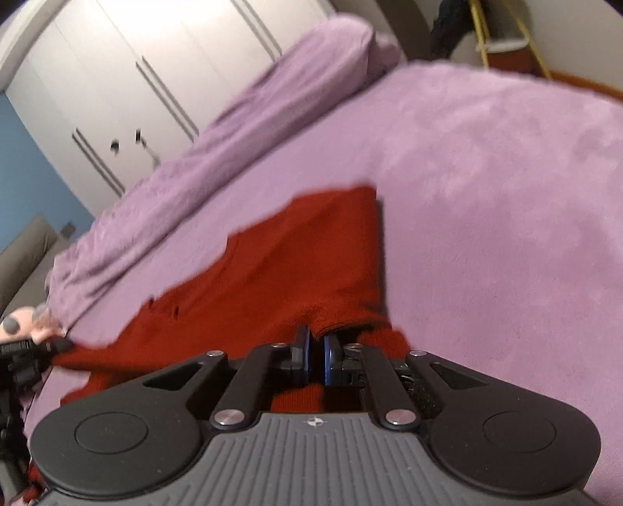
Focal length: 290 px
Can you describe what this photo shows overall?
A robot gripper is in the foreground, at a rust-red knitted garment on a bed with a light purple cover. Behind the bed are white cupboards with dark handles and a patch of blue wall, and the view is tilted. Part of another dark mechanical device is visible at the left edge.
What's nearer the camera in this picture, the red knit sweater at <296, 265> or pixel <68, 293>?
The red knit sweater at <296, 265>
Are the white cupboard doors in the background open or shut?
The white cupboard doors are shut.
